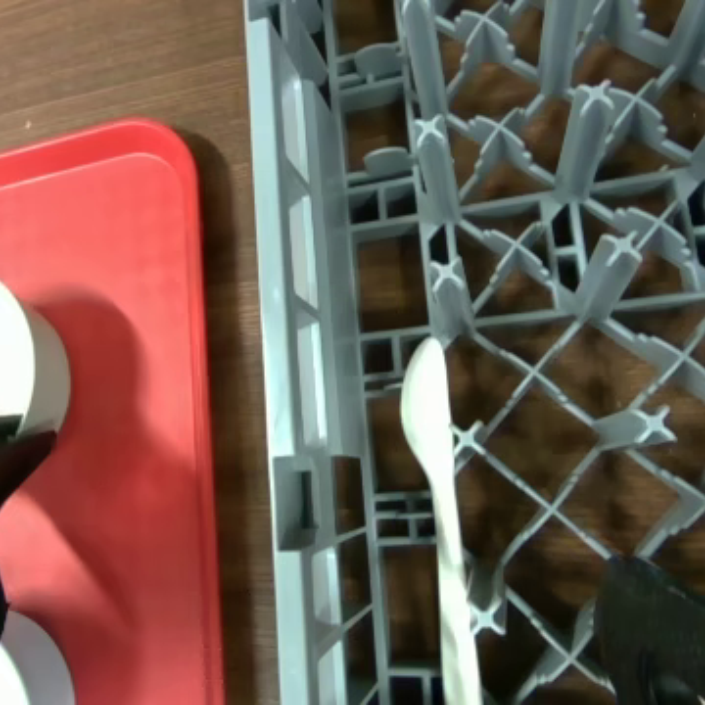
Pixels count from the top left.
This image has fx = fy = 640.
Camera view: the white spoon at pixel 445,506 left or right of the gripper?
right
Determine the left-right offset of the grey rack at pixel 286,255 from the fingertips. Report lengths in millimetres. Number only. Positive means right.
-4
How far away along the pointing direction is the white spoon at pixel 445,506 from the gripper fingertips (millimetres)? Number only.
123
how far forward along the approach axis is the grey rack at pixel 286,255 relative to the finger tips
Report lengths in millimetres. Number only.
143
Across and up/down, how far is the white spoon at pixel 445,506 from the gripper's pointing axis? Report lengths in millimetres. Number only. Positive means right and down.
56, 82
